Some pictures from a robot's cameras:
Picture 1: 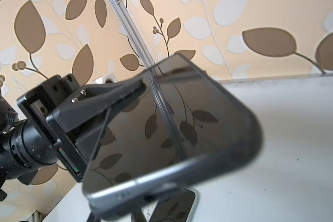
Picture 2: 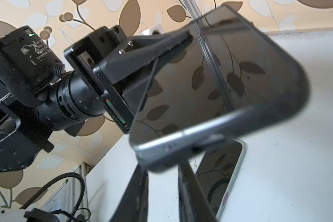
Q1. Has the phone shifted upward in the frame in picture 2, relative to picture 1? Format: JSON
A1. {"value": "yes"}

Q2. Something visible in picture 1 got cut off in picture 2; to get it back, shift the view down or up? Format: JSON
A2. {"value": "up"}

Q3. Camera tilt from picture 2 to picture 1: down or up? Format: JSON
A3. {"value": "up"}

